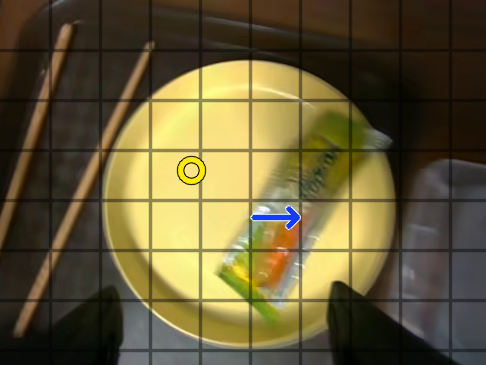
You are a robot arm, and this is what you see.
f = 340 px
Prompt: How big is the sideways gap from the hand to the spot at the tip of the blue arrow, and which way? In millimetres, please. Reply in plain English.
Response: Approximately 50 mm right.

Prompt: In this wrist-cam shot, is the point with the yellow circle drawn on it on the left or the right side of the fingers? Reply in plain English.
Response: That's left.

